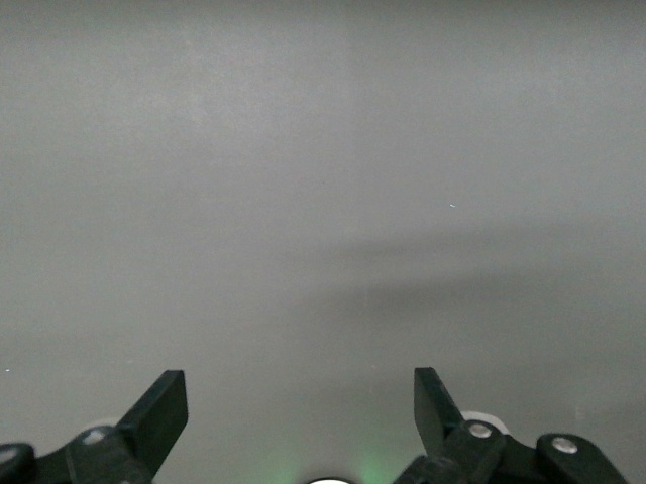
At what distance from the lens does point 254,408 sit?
626 millimetres

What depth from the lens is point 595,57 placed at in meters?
0.536

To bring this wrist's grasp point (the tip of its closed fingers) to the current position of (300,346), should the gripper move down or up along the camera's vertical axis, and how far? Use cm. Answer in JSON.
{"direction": "down", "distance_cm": 9.3}

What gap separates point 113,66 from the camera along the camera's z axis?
1.671ft

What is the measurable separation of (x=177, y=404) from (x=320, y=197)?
438 mm

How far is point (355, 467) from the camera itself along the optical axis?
65.9 cm

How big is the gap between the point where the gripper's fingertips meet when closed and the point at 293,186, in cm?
41.8

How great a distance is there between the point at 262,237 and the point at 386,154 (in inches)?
8.33

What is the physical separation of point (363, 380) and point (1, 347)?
1.814 ft

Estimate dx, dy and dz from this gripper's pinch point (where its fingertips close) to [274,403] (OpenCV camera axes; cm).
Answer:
(-7.3, 19.1, 46.1)

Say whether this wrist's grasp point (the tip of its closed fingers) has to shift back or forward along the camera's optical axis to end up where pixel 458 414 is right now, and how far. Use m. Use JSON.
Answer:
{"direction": "back", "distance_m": 0.047}

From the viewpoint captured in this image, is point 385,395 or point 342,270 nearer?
point 342,270

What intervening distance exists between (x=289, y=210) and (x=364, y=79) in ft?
0.679

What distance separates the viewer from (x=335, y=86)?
1.732 feet

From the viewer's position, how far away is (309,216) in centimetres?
56.4

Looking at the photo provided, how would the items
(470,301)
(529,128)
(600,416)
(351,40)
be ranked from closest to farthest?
(351,40) → (529,128) → (470,301) → (600,416)

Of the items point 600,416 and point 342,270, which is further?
point 600,416

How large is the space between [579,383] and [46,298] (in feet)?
2.791

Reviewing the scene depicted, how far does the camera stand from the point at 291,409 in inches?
24.80

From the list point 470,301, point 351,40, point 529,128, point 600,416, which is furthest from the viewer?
point 600,416

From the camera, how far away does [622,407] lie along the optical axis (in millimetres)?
660

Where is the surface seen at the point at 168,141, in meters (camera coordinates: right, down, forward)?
(-0.216, -0.143, 0.533)

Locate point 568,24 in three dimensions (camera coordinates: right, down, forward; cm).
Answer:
(32.8, -30.1, 52.5)

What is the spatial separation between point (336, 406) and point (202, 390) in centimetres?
21.6

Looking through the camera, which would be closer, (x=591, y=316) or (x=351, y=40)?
(x=351, y=40)

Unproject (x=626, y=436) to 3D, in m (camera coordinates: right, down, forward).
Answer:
(0.519, 0.328, 0.672)

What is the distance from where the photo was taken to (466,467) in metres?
0.090
